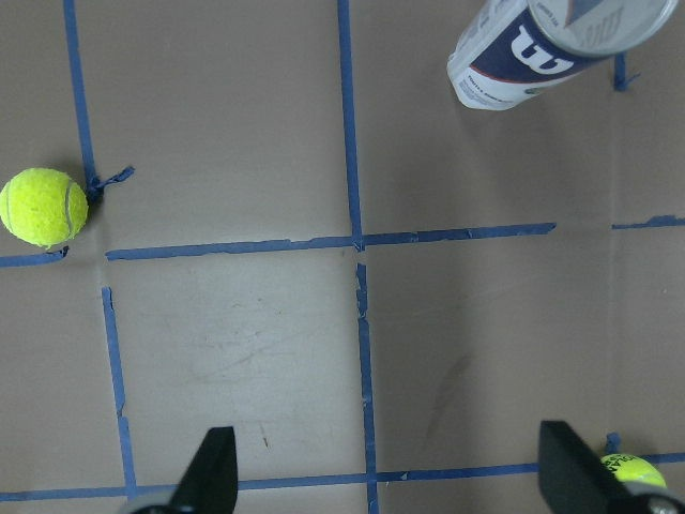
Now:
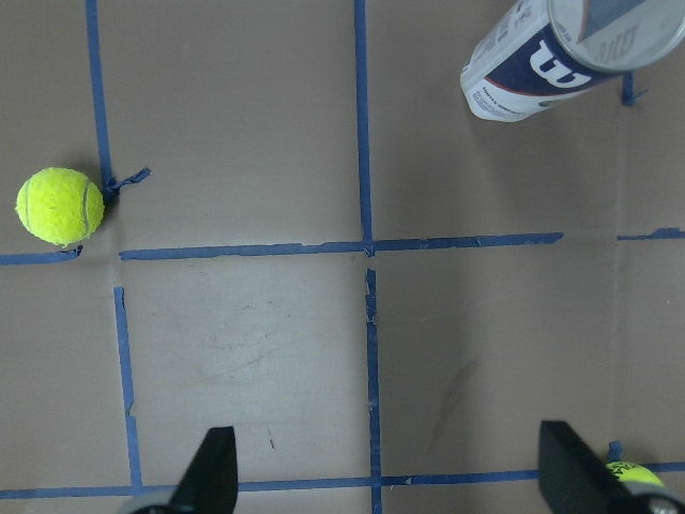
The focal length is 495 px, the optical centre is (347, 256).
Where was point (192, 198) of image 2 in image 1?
[177, 196]
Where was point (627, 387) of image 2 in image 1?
[624, 378]
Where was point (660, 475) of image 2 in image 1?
[659, 467]
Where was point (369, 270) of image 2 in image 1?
[360, 265]
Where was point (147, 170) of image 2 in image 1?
[131, 169]
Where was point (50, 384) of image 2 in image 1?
[41, 387]
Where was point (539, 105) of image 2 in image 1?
[525, 92]
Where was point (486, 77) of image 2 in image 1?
[471, 65]
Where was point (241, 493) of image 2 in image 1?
[240, 492]
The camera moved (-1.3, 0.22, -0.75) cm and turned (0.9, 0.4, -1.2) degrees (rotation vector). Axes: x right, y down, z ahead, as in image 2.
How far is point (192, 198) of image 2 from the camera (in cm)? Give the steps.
In image 1: (177, 196)
Lens distortion: small
Without the rotation = (177, 196) rotated by (-0.9, -0.4, 1.2) degrees = (175, 200)
Disparity in x = 175 - 192 = -17 px
Pixels from centre = 175 - 347 = -172 px
Depth = (focal length * move right - pixels from centre * move ahead) / disparity = (495 * (-1.3) - (-172) * (-0.75)) / (-17) = (-643.5 - 129) / (-17) = -772.5 / (-17) = 45.4 cm
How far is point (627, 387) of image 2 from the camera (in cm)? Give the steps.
In image 1: (624, 378)
Lens distortion: small
Without the rotation = (624, 378) rotated by (-0.9, -0.4, 1.2) degrees = (618, 392)
Disparity in x = 618 - 627 = -9 px, too small to triangulate
Estimated depth ≈ 49.0 cm
